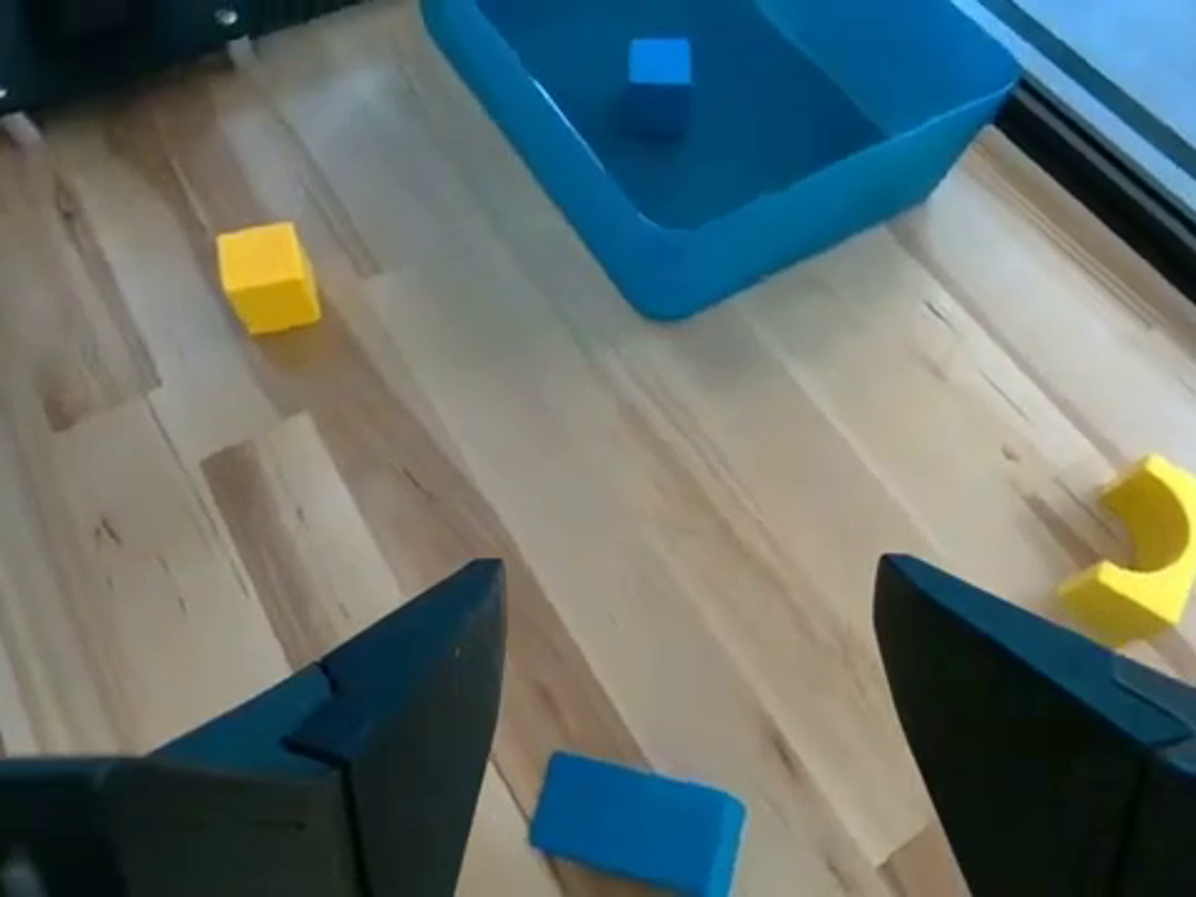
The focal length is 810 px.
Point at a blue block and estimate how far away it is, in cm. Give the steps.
Location: (644, 825)
Edge pixels: (539, 802), (735, 851)
Span in the image = sqrt((735 - 539)^2 + (851 - 802)^2) = 202 px
Real span ≈ 6.3 cm
Depth = focal length * real span / span in the image = 810 * 6.3 / 202 = 25.3 cm
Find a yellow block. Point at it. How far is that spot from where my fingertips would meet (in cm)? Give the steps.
Where the fingertips would meet: at (702, 589), depth ≈ 10.9 cm
Yellow block: at (267, 272), depth ≈ 31.4 cm
Forward = object depth - fingertip depth = 31.4 - 10.9 = 20.5 cm
Right of the fingertips ≈ -14.9 cm
Down from the fingertips ≈ -8.8 cm
Distance = sqrt(forward^2 + right^2 + down^2) = sqrt(20.5^2 + (-14.9)^2 + (-8.8)^2) = 26.8 cm
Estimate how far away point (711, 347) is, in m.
0.342
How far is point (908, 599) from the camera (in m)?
0.095
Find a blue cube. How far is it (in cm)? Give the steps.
Location: (661, 53)
Edge pixels: (626, 88), (691, 88)
Span in the image = 691 - 626 = 65 px
Real span ≈ 3.0 cm
Depth = focal length * real span / span in the image = 810 * 3.0 / 65 = 37.4 cm
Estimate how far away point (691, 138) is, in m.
0.394
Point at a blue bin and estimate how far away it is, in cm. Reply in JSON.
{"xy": [853, 88], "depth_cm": 41.0}
